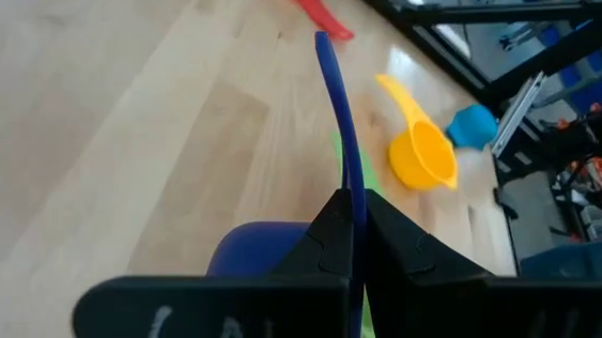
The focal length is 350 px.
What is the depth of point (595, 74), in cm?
316.9
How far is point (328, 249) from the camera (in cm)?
6.7
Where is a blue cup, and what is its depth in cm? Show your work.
Position in the image: (473, 128)
Endpoints: (456, 113), (487, 144)
Apparent size = √((487 - 456)² + (144 - 113)²) = 44 px
Physical size ≈ 6.4 cm
Distance from the camera = focal length · physical size / apparent size = 350 · 6.4 / 44 = 50.9 cm
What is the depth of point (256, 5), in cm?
34.1
